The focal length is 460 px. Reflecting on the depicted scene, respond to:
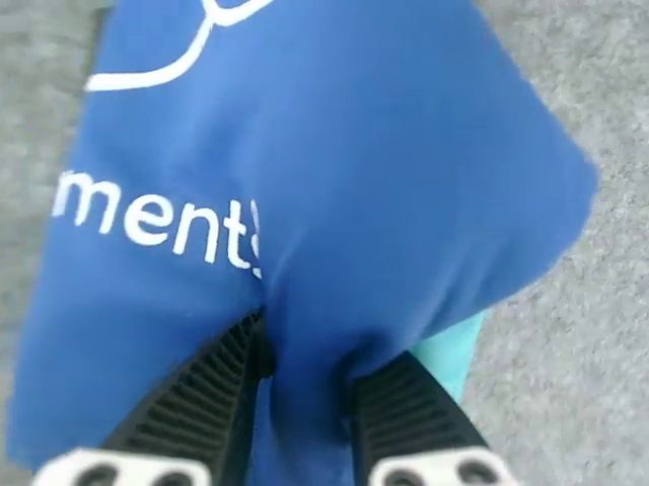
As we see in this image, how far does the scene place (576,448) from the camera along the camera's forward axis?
0.259 metres

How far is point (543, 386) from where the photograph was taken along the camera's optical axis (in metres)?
0.249

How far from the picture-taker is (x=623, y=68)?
24.0cm

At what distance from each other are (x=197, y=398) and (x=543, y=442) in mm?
230

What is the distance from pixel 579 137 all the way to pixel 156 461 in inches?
9.61

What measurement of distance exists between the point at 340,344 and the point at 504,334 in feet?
0.505

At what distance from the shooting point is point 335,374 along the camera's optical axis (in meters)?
0.117

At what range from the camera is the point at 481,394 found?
24.1 centimetres

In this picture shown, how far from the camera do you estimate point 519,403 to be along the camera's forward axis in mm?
247

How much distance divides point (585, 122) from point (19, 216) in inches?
10.47

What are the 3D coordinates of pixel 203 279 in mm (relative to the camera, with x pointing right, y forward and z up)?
(-39, 138, -11)

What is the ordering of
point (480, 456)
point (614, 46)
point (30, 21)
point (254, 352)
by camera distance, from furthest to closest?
1. point (614, 46)
2. point (30, 21)
3. point (254, 352)
4. point (480, 456)

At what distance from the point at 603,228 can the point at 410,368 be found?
19.5 centimetres

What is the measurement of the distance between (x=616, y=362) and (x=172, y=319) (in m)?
0.245

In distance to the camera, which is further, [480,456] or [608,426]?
[608,426]

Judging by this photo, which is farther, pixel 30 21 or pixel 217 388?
pixel 30 21

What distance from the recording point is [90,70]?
18.0 cm

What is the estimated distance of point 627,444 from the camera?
0.268 metres

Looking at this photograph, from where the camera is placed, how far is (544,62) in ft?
0.751

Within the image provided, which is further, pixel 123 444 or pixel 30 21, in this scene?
pixel 30 21

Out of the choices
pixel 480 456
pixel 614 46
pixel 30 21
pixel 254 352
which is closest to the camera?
pixel 480 456

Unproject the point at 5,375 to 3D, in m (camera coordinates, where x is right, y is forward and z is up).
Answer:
(-0.133, 0.184, -0.053)

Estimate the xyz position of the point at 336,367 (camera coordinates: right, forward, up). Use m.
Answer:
(0.001, 0.117, -0.032)
